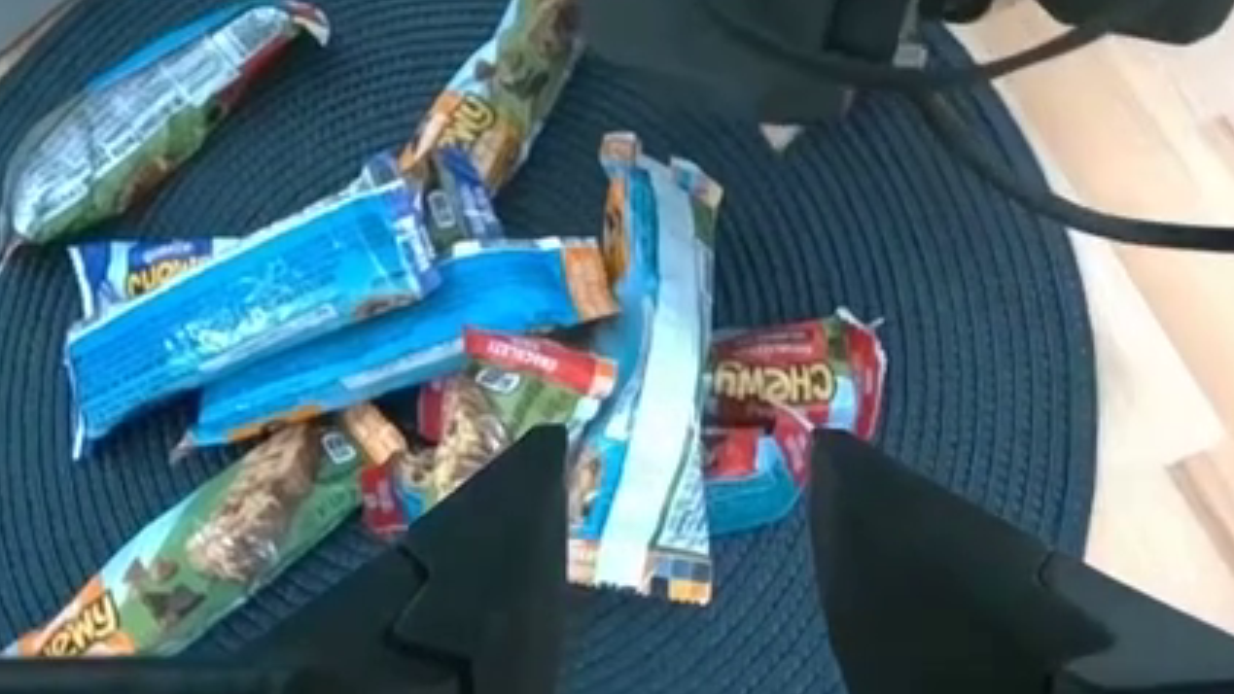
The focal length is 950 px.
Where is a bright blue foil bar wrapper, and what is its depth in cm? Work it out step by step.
Position in the image: (334, 266)
Edges: (216, 259), (261, 357)
Size in pixels = sqrt((261 - 216)^2 + (357 - 259)^2) = 108 px
Real size ≈ 3.0 cm
Distance from the camera = focal length * real size / size in pixels = 950 * 3.0 / 108 = 26.4 cm
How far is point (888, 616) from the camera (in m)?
0.082
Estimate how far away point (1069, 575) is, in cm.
7.0
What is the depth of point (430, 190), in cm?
27.9
